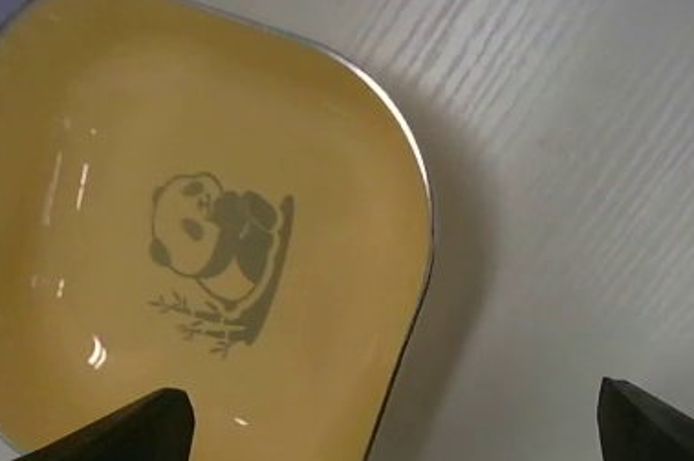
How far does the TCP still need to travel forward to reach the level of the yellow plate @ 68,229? The along-axis distance from the fingertips to the yellow plate @ 68,229 works out to 8.7 centimetres.
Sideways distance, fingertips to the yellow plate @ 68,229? The lateral move that lines the hand up with the yellow plate @ 68,229 is 10.7 centimetres to the left.
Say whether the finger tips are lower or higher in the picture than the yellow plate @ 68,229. The finger tips are lower in the picture.
